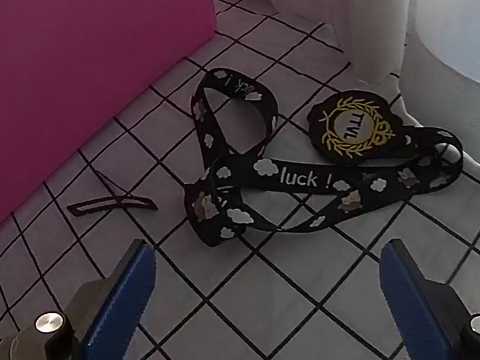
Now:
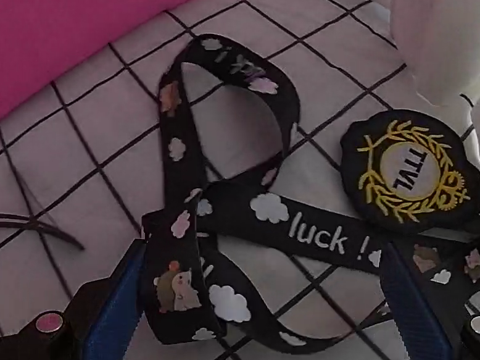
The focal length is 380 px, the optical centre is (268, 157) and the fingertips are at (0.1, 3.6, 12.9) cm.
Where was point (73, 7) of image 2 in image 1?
[123, 66]
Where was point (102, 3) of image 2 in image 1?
[141, 60]
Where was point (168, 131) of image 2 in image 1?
[202, 131]
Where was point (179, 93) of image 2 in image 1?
[204, 106]
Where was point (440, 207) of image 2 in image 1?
[376, 144]
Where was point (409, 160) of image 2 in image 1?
[353, 120]
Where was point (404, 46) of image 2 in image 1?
[346, 50]
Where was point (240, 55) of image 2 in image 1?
[240, 79]
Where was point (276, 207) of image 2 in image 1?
[270, 166]
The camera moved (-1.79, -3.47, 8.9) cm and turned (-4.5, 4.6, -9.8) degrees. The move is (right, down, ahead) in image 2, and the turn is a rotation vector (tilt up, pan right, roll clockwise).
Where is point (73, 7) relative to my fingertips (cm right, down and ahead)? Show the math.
Match in image 1: (123, 66)
Lens distortion: too large to triangulate
Depth by eye ≈ 15.1 cm
Right of the camera ≈ -9.2 cm
Down from the camera ≈ -7.1 cm
From the fingertips = (right, down, depth) - fingertips = (-9.2, -7.1, 15.1) - (0.1, 3.6, 12.9) = (-9.3, -10.7, 2.2) cm
Between the fingers? no
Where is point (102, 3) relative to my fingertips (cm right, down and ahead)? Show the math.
Match in image 1: (141, 60)
Lens distortion: too large to triangulate
Depth by eye ≈ 16.3 cm
Right of the camera ≈ -8.2 cm
Down from the camera ≈ -7.6 cm
From the fingertips = (right, down, depth) - fingertips = (-8.2, -7.6, 16.3) - (0.1, 3.6, 12.9) = (-8.3, -11.2, 3.4) cm
Between the fingers? no
